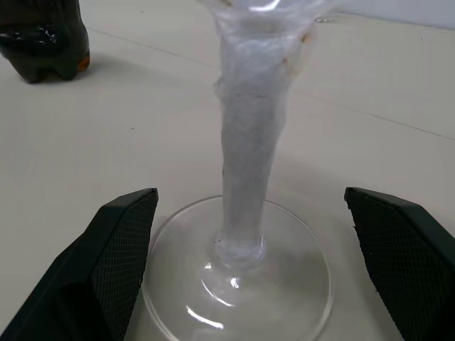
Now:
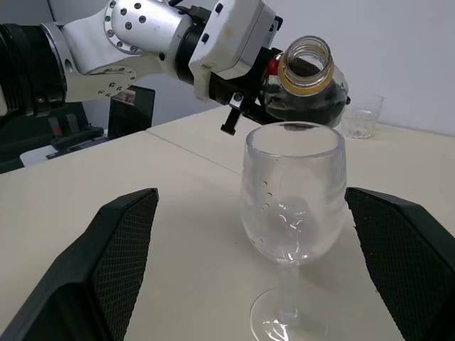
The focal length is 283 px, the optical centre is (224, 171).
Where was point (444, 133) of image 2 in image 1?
[413, 24]
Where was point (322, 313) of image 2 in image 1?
[314, 242]
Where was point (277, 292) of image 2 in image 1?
[216, 208]
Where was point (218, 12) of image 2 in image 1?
out of view
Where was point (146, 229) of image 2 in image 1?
on the gripper
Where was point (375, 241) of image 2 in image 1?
on the gripper
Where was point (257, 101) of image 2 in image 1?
out of view
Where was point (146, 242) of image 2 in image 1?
on the gripper
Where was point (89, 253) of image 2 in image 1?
on the gripper
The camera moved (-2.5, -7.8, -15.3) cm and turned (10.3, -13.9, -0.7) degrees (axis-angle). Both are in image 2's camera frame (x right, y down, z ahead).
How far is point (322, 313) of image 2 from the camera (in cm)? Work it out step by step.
Match in image 1: (314, 242)
Lens distortion: small
Without the rotation = (314, 242) rotated by (-10.3, 13.9, 0.7) degrees = (407, 314)
Parallax in x = 407 - 322 = 85 px
Pixels from centre = 407 - 224 = 183 px
Depth = (focal length · move right - pixels from centre · move ahead) / parallax = (283 · (-2.5) - 183 · (-15.3)) / 85 = (-707.5 - (-2799.9)) / 85 = 2092.4 / 85 = 24.6 cm
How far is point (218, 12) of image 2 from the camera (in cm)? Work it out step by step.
Match in image 1: out of view, so can't triangulate
Depth by eye ≈ 16.6 cm
